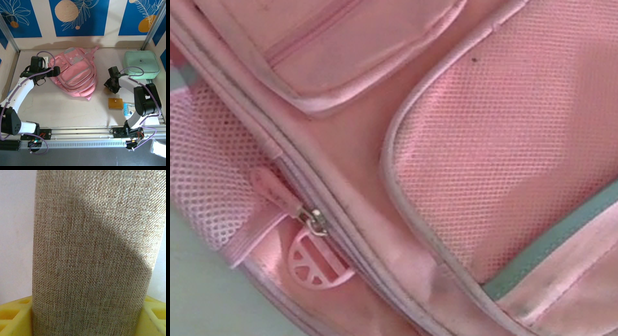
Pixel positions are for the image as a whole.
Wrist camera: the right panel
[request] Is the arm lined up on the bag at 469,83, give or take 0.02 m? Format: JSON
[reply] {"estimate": false}
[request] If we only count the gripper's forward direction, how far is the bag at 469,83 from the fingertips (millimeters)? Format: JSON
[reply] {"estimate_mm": 138}
